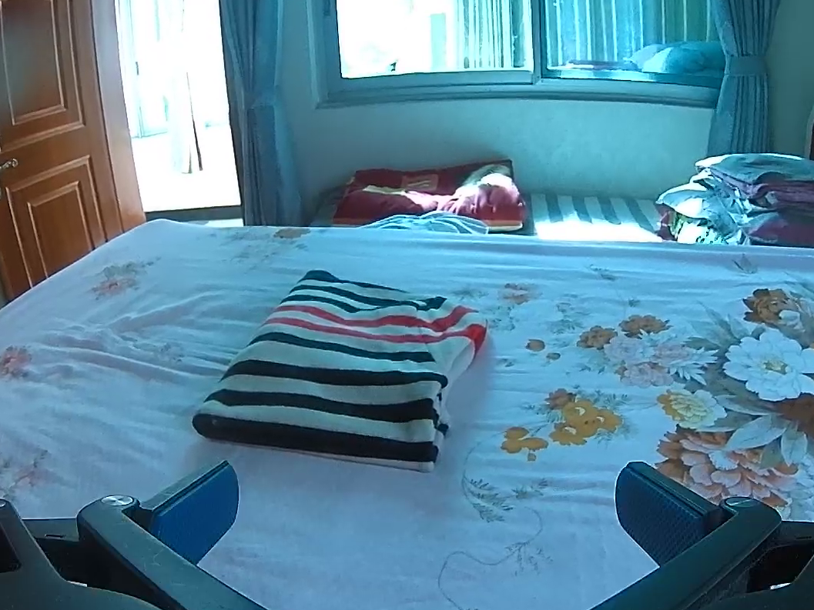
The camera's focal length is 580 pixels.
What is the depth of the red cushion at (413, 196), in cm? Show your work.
Physical size: about 59.5 cm
Edges: (343, 196), (520, 196)
Apparent size = 520 - 343 = 177 px
Depth = focal length * physical size / apparent size = 580 * 59.5 / 177 = 195.0 cm
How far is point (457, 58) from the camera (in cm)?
223.2
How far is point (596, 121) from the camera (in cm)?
209.9
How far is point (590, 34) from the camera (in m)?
2.057
